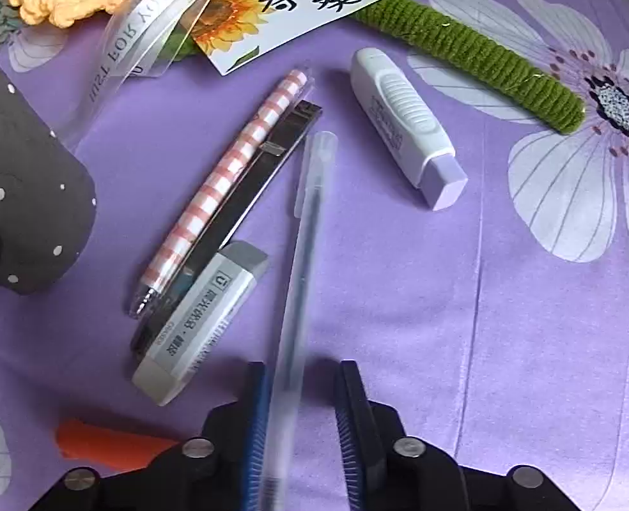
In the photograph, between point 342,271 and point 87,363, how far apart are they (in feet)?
0.339

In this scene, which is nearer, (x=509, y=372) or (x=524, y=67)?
(x=509, y=372)

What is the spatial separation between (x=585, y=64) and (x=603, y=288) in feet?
0.508

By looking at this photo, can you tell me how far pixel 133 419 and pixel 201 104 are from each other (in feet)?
0.468

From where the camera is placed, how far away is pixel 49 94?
193mm

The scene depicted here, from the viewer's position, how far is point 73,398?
0.123 m

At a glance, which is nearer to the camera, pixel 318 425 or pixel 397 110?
pixel 318 425

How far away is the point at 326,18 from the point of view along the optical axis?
0.164 metres

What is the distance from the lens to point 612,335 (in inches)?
4.94

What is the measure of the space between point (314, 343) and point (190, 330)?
4.2cm

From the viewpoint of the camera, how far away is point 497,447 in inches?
4.42

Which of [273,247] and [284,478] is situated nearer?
[284,478]

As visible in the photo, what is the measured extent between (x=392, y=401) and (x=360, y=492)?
0.181 ft

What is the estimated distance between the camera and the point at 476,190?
0.152 metres

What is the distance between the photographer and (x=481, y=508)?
0.060m

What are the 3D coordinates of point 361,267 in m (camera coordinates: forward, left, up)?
(0.141, -0.017, -0.004)

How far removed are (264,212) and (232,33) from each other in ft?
0.305

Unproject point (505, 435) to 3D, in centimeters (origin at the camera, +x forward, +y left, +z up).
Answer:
(11.4, -6.6, -6.1)

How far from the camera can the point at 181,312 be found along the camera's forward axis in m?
0.126

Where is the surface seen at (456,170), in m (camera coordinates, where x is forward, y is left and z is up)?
(0.131, -0.050, 0.030)

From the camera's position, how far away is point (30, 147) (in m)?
0.103
